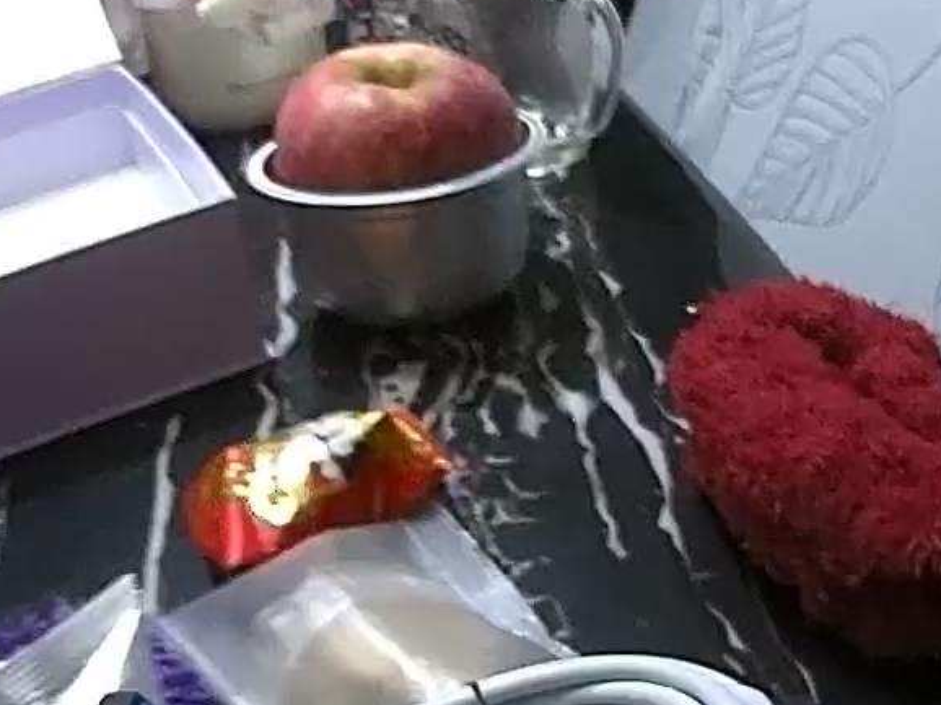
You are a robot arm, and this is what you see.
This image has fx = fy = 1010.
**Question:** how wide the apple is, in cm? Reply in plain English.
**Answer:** 7.3cm wide.

